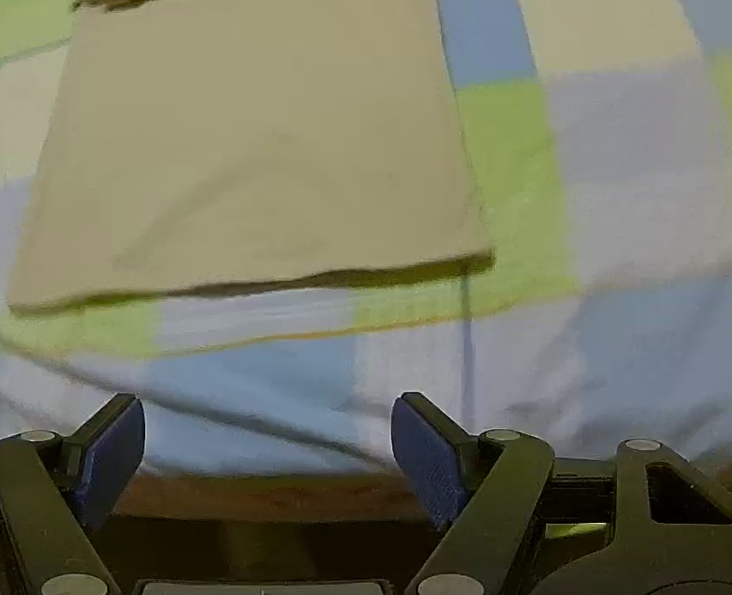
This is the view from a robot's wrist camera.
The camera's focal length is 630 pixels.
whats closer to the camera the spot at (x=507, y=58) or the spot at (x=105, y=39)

The spot at (x=507, y=58)

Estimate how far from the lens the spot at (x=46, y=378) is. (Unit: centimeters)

45 centimeters

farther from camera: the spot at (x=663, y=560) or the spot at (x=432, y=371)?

The spot at (x=432, y=371)

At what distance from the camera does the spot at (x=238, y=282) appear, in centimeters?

44 centimeters

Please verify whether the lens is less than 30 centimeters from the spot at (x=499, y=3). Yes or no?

No

